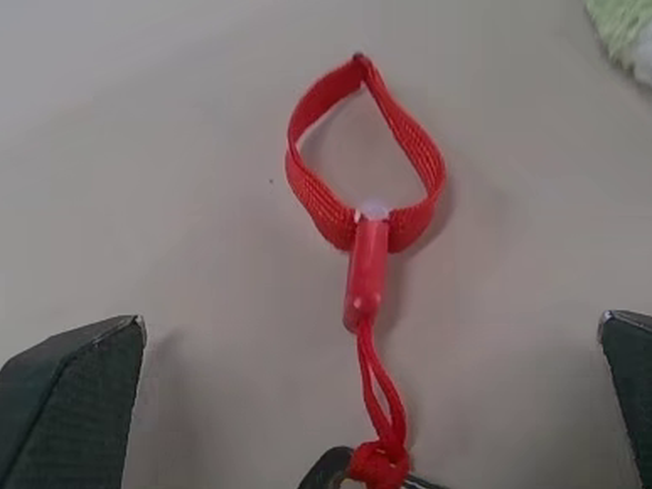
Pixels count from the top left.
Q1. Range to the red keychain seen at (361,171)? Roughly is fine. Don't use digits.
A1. Thirteen centimetres

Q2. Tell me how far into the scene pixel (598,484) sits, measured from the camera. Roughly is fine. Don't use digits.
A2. Nine centimetres

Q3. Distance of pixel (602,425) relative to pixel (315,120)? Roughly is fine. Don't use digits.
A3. Eight centimetres

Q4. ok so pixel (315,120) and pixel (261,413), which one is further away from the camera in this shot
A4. Pixel (315,120)

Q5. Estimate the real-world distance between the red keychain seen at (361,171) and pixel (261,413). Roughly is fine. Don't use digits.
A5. Five centimetres

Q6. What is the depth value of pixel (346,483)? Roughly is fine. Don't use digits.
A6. Ten centimetres

